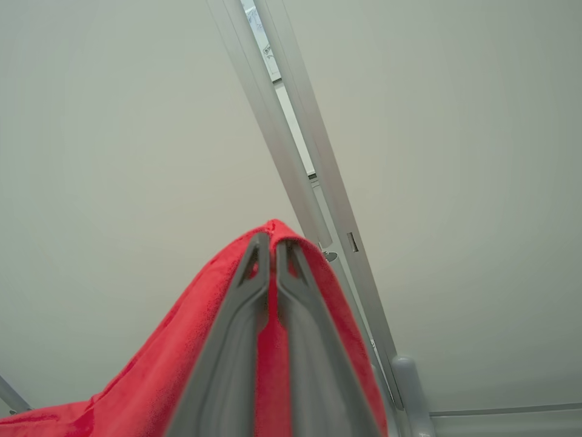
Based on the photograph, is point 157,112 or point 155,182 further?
point 155,182

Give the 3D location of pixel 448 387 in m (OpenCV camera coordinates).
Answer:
(0.282, 0.304, 0.557)

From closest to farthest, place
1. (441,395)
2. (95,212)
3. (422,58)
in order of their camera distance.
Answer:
1. (422,58)
2. (95,212)
3. (441,395)

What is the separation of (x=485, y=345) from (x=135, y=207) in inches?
24.45

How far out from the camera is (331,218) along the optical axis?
460 mm

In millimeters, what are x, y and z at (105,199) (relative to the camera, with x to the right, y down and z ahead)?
(-319, -32, 486)

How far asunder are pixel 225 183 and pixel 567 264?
498 millimetres

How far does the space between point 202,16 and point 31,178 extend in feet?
1.36

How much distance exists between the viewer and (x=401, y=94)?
14.99 inches

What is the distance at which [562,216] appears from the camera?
41.2 cm

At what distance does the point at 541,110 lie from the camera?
367 mm

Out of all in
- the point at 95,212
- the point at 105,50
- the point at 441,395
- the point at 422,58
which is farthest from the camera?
the point at 441,395

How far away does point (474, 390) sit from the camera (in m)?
0.55

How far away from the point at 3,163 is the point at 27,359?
519 millimetres

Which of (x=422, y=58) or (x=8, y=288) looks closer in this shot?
(x=422, y=58)

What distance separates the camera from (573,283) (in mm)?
446

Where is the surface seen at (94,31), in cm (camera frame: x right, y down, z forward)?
(-27.6, -26.4, 38.8)

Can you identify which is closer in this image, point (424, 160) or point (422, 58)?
point (422, 58)

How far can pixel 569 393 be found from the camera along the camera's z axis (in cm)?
52.3

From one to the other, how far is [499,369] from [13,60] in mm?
939

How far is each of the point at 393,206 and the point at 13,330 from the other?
2.910 ft

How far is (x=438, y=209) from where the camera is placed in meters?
0.43

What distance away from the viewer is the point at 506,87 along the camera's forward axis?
14.27 inches
